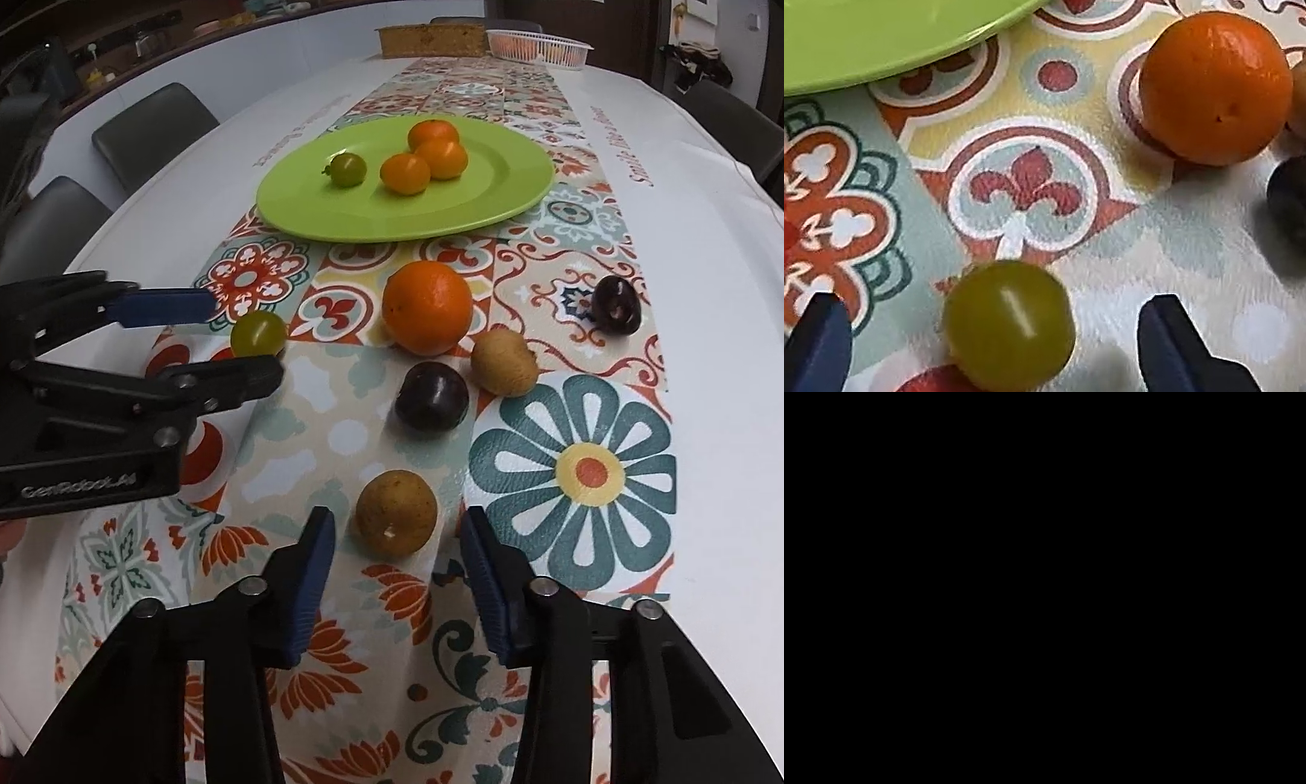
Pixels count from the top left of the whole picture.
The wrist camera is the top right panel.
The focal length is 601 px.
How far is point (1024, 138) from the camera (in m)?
0.164
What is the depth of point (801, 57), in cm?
15.6
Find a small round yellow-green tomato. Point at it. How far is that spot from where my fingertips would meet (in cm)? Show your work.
Where the fingertips would meet: at (992, 308), depth: about 13.1 cm
Small round yellow-green tomato: at (1008, 327), depth: about 11.5 cm
Ahead = object depth - fingertip depth = 11.5 - 13.1 = -1.6 cm
Right of the fingertips: about 0.3 cm
Down from the fingertips: about 0.0 cm
Distance = sqrt(ahead^2 + right^2 + down^2) = sqrt((-1.6)^2 + 0.3^2 + 0.0^2) = 1.6 cm
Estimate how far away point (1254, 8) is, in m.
0.191
